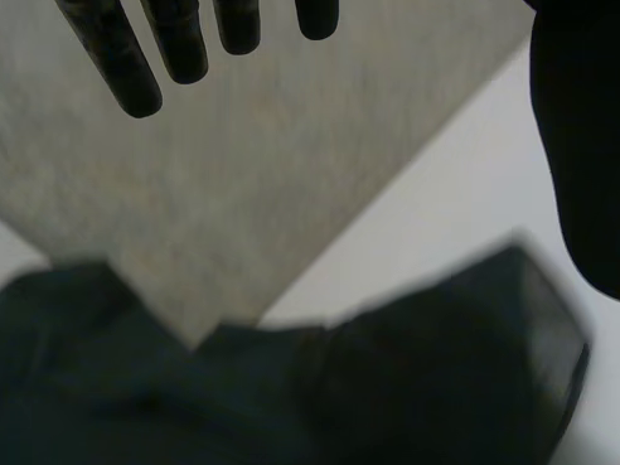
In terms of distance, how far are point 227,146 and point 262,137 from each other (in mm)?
38

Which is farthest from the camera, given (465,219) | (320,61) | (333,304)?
(320,61)

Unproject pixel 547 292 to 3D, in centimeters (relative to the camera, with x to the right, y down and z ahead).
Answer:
(11.7, 3.0, 23.9)

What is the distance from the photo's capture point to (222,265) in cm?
54.0

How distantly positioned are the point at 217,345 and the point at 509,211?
0.219m

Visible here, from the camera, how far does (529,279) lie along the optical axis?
245 mm

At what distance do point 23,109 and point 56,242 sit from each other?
0.130 metres

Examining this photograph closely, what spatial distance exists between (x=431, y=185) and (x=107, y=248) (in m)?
0.330

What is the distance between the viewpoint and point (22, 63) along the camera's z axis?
1.517 feet

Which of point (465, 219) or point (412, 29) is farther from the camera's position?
point (412, 29)

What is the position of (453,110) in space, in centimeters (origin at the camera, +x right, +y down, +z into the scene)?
(16.6, -14.2, 56.4)

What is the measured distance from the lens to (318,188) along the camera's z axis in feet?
1.794

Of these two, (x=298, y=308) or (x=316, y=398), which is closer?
(x=316, y=398)

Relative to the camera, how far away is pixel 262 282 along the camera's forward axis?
55.3cm

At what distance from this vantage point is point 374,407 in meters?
0.201

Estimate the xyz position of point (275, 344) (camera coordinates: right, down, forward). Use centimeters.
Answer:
(-2.0, 6.4, 28.6)

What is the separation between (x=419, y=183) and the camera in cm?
50.1

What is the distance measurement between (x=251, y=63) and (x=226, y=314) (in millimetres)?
269

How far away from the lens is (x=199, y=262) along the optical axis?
0.534 meters

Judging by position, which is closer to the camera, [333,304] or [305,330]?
[305,330]

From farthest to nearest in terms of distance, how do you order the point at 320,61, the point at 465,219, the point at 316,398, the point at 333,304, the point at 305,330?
the point at 320,61 > the point at 333,304 > the point at 465,219 > the point at 305,330 > the point at 316,398

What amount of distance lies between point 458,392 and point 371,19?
0.443m

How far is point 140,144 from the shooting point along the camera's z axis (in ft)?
1.634
